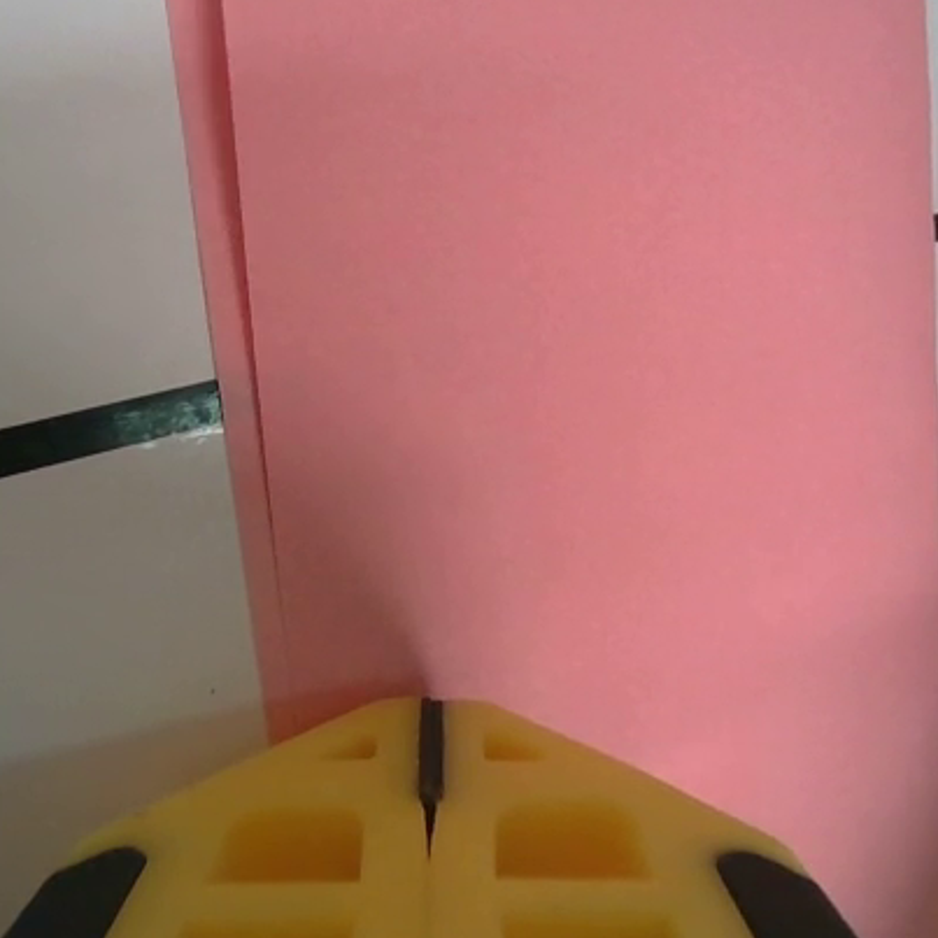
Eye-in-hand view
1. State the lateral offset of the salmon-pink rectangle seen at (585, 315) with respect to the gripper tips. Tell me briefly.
1.7 cm right.
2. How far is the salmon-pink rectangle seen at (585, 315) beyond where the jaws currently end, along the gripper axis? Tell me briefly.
2.8 cm or so.
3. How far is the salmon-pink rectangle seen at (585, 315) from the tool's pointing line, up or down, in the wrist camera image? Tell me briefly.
Looks like 3.6 cm up.
